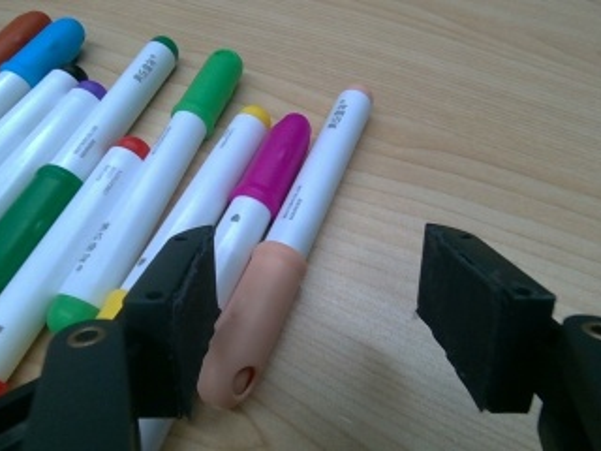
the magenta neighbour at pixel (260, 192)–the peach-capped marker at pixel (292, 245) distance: 2 cm.
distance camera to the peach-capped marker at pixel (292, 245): 13 cm.
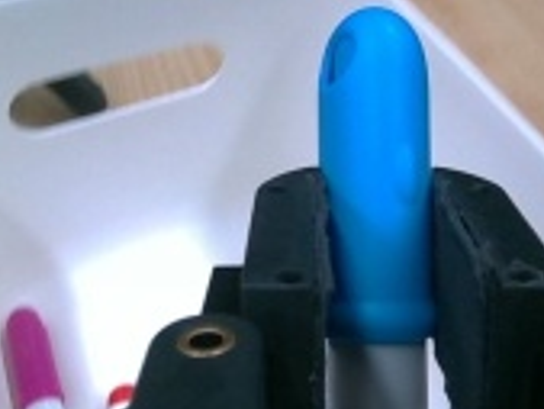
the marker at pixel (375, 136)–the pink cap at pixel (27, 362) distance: 23 cm.
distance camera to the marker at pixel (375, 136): 10 cm.
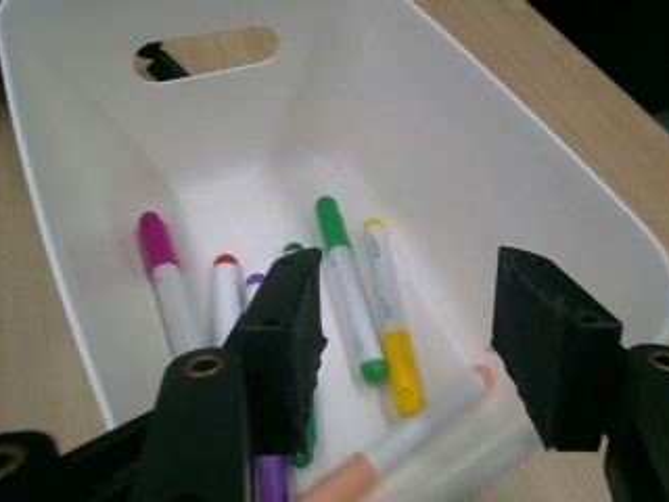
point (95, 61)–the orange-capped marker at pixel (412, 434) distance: 26 cm.
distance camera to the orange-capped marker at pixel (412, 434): 24 cm.
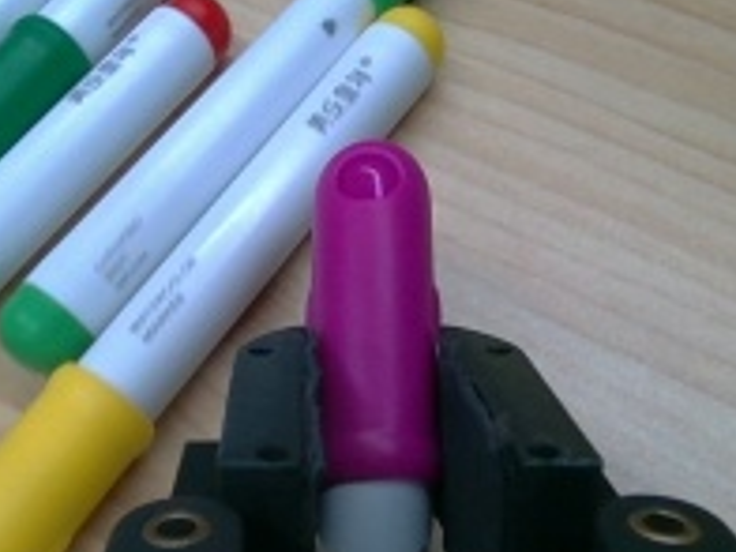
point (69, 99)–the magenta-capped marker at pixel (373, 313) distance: 8 cm.
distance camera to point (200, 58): 15 cm.
